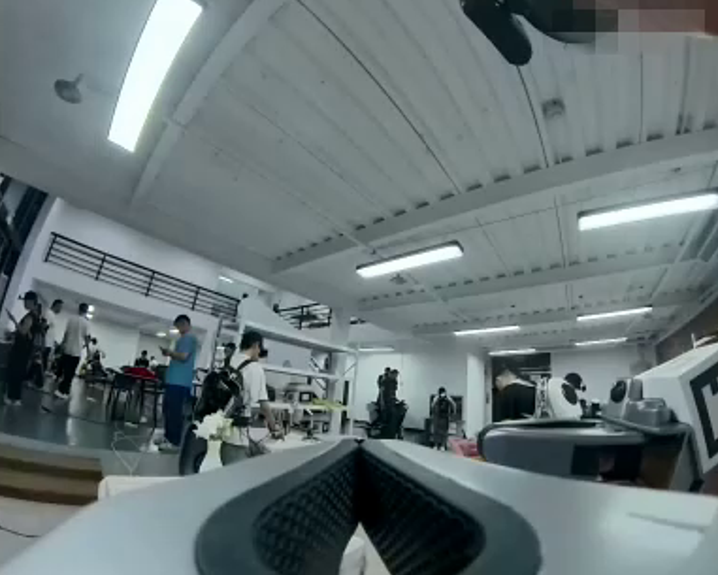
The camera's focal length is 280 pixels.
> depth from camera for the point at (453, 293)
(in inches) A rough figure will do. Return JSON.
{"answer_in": 169}
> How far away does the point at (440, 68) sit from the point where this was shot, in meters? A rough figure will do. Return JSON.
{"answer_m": 1.38}
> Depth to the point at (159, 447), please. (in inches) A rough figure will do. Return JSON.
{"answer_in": 99}
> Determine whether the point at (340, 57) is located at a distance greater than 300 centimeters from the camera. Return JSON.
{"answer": false}
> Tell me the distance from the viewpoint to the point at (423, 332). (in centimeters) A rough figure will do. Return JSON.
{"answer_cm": 474}
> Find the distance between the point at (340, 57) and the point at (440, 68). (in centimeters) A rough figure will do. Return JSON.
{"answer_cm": 57}
